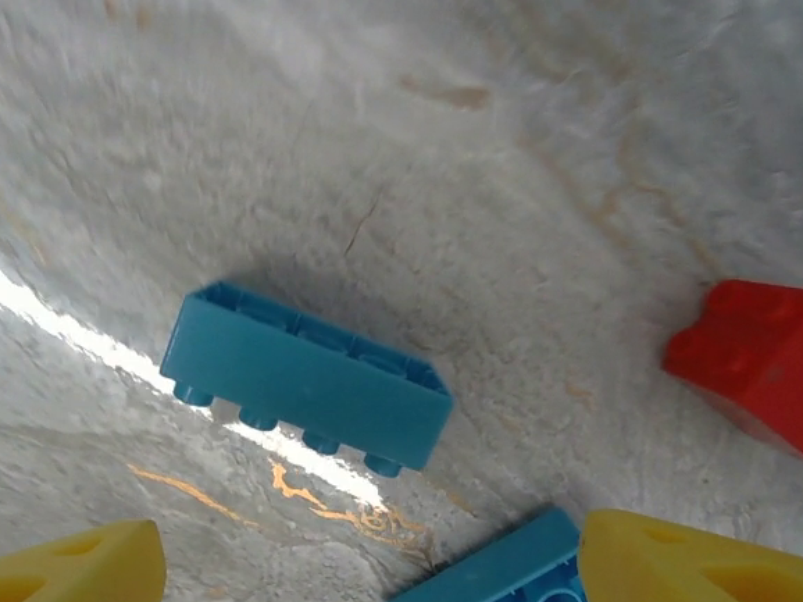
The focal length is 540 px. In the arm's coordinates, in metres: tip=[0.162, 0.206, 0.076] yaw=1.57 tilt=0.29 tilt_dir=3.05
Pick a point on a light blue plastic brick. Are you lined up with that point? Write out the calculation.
Light blue plastic brick: pixel (309, 380)
Where the gripper would land: (365, 467)
Gap right in the image ≈ -0.012 m
Gap up in the image ≈ 0.021 m
Image right, in the arm's axes = (cos(yaw), sin(yaw)) = (cos(1.57), sin(1.57)) = (0.001, 1.000)
Image up, in the arm's axes = (-sin(yaw), cos(yaw)) = (-1.000, 0.001)
Move = gap right * image right + gap up * image up = -0.012 * (0.001, 1.000) + 0.021 * (-1.000, 0.001) = (-0.021, -0.012) m
Goal = tip + move = (0.162, 0.206) + (-0.021, -0.012) = (0.141, 0.194) m
Distance to move = sqrt((-0.021)^2 + (-0.012)^2) = 0.024 m
Lined up (within 0.02 m)? 0.024 >= 0.02, so no
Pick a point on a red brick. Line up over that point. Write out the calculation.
Red brick: pixel (745, 364)
Where the gripper would land: (365, 467)
Gap right in the image ≈ 0.092 m
Gap up in the image ≈ 0.020 m
Image right, in the arm's axes = (cos(yaw), sin(yaw)) = (cos(1.57), sin(1.57)) = (0.001, 1.000)
Image up, in the arm's axes = (-sin(yaw), cos(yaw)) = (-1.000, 0.001)
Move = gap right * image right + gap up * image up = 0.092 * (0.001, 1.000) + 0.020 * (-1.000, 0.001) = (-0.020, 0.092) m
Goal = tip + move = (0.162, 0.206) + (-0.020, 0.092) = (0.142, 0.298) m
Distance to move = sqrt((-0.020)^2 + 0.092^2) = 0.094 m
Lined up to begin with (within 0.02 m)? 0.094 >= 0.02, so no
